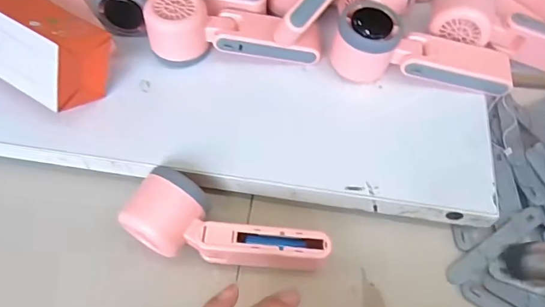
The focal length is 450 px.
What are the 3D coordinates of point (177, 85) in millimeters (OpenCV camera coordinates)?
(-93, -67, 440)

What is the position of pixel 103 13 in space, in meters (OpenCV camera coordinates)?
(-0.167, -0.138, 0.442)

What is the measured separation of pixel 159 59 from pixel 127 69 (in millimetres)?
32

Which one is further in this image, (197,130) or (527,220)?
(197,130)

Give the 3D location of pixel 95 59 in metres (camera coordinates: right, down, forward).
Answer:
(-0.154, -0.081, 0.390)

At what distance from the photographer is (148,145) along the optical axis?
0.421 m

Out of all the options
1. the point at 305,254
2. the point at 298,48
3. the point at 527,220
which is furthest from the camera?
the point at 298,48

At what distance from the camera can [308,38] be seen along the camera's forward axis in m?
0.433

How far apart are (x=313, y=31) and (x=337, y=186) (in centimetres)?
16.0

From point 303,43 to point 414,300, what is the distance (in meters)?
0.248

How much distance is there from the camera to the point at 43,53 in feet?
1.168

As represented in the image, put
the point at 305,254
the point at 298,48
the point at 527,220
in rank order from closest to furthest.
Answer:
1. the point at 305,254
2. the point at 527,220
3. the point at 298,48

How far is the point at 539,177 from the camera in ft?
1.275

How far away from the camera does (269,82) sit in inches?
17.44

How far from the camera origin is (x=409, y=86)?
16.76 inches

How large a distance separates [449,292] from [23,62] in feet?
1.299

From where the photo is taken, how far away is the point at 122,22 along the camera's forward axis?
17.77 inches

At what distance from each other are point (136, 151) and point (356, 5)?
0.797ft

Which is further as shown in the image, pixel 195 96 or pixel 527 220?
pixel 195 96

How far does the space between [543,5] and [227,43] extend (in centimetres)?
32.8

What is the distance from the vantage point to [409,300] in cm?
35.9

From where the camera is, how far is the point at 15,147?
39.8cm

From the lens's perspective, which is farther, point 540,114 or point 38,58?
point 540,114
